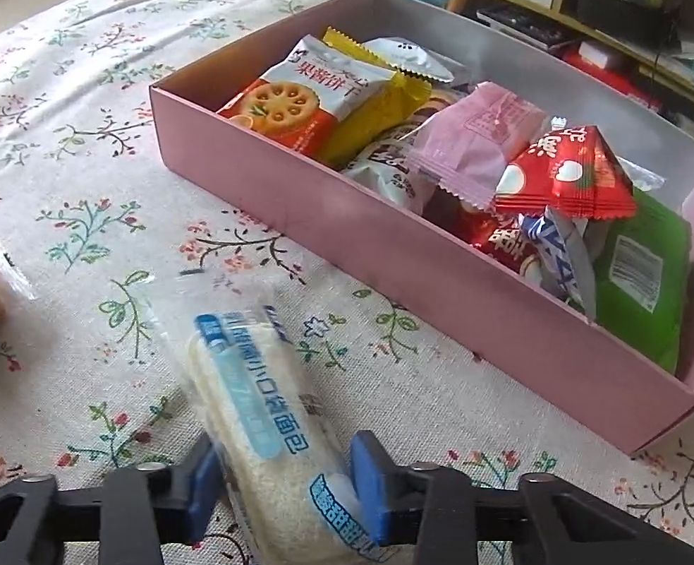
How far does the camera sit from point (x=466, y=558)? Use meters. 0.064
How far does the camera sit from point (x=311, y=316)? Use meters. 0.197
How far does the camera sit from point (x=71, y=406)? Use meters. 0.159
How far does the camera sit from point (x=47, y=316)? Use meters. 0.182
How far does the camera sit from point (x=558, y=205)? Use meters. 0.173
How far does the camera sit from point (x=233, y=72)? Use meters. 0.250
